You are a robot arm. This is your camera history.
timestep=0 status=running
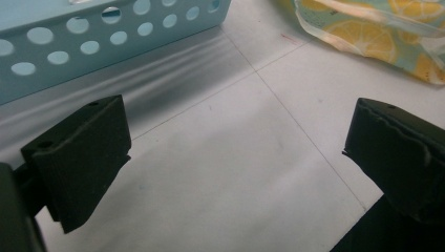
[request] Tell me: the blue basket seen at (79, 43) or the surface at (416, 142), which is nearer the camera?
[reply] The surface at (416, 142).
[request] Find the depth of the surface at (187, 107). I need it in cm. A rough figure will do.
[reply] Around 14 cm.
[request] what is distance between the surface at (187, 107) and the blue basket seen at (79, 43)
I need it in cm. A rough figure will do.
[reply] Around 6 cm.
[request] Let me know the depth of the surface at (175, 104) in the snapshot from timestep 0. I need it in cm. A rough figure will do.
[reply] Around 14 cm.
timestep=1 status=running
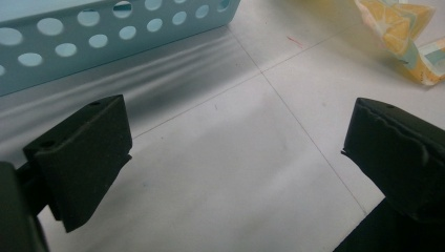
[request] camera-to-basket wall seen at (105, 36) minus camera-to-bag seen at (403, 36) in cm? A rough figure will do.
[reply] Around -6 cm.
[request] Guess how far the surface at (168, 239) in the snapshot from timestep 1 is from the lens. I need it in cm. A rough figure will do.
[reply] Around 11 cm.
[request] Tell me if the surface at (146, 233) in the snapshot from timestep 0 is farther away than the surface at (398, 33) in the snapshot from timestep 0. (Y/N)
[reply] N.
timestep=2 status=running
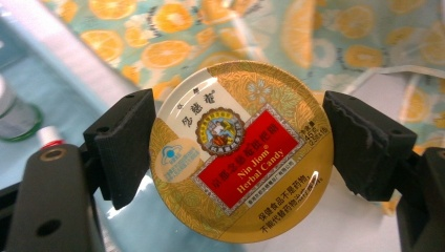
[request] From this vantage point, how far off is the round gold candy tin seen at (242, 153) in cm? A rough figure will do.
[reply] Around 8 cm.
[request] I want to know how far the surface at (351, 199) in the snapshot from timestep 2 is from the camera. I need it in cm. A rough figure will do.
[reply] Around 23 cm.
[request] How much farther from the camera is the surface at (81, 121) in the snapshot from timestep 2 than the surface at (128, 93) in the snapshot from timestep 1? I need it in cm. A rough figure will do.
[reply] 9 cm.
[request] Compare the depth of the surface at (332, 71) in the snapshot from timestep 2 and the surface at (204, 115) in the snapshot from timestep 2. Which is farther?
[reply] The surface at (332, 71) in the snapshot from timestep 2.
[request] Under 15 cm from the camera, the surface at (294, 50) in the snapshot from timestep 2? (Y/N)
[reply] N.
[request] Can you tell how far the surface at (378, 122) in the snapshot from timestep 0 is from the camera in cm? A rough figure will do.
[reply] Around 7 cm.
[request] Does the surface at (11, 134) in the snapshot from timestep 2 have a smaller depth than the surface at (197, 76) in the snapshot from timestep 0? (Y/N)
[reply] N.
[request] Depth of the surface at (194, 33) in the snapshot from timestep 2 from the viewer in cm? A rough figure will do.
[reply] Around 27 cm.
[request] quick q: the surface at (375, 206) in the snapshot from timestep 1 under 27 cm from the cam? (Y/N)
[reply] Y.
